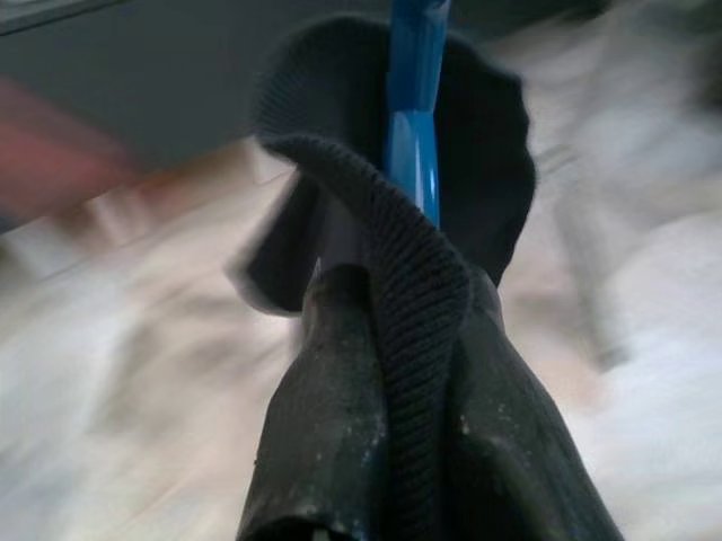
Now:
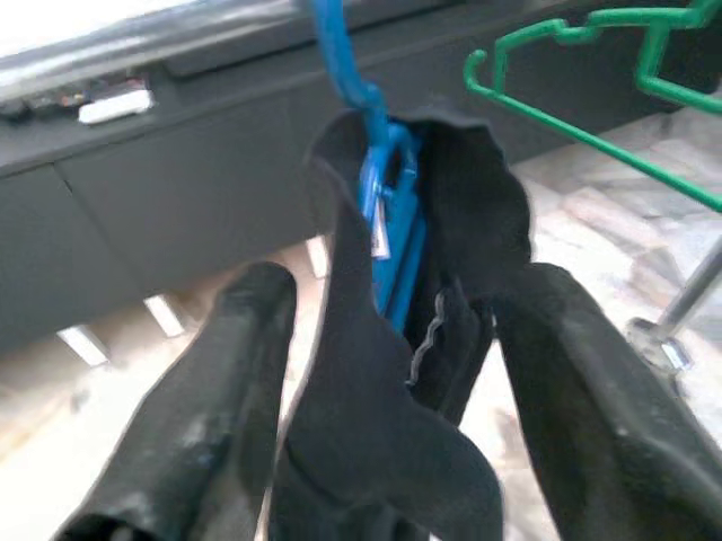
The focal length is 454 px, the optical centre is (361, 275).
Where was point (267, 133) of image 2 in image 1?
[204, 15]
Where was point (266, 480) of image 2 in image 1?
on the gripper
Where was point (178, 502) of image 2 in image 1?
on the gripper
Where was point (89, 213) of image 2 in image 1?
[32, 97]
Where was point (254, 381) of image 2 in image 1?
on the gripper
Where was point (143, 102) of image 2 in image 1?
out of view
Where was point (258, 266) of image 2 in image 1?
on the gripper
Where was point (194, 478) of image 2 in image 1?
on the gripper
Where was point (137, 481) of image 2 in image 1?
on the gripper
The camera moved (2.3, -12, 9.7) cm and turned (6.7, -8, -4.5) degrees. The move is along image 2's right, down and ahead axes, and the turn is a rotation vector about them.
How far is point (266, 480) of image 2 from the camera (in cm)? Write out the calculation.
In image 1: it moves with the camera, so can't triangulate
Depth by eye ≈ 7.6 cm
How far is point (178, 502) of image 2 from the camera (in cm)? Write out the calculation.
In image 1: it moves with the camera, so can't triangulate
Depth by eye ≈ 6.1 cm
